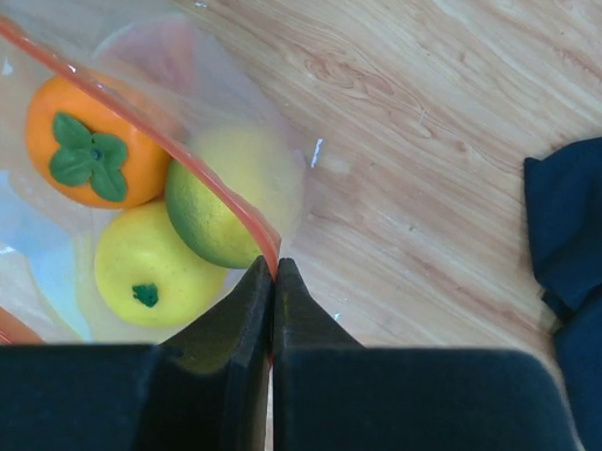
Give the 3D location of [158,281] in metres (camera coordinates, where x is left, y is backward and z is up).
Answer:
(0.076, -0.243, -0.030)

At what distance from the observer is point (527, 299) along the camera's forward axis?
426mm

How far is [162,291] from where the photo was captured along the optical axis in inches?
9.63

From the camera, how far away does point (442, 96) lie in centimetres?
41.0

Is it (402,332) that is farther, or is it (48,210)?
(402,332)

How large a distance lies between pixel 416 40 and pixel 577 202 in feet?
0.663

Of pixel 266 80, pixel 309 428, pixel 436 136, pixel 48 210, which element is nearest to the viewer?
pixel 309 428

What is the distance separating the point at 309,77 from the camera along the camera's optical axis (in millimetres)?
387

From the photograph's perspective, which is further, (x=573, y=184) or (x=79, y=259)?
(x=573, y=184)

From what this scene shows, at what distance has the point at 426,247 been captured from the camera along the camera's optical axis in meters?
0.407

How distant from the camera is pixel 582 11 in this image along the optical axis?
437 millimetres

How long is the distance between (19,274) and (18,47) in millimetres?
175

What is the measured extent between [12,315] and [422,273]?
0.334 meters

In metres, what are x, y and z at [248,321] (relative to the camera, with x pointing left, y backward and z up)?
(0.010, -0.092, -0.019)

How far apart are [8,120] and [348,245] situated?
0.288m

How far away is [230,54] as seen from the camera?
0.374m

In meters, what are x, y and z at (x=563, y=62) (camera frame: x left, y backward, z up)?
(-0.254, -0.433, 0.157)

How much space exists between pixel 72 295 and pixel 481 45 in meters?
0.415

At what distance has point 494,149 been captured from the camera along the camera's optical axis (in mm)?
420

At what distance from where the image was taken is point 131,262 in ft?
0.790

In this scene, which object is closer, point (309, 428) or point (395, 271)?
point (309, 428)

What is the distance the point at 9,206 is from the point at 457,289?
1.236 ft

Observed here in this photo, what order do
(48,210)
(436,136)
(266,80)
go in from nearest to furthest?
1. (48,210)
2. (266,80)
3. (436,136)
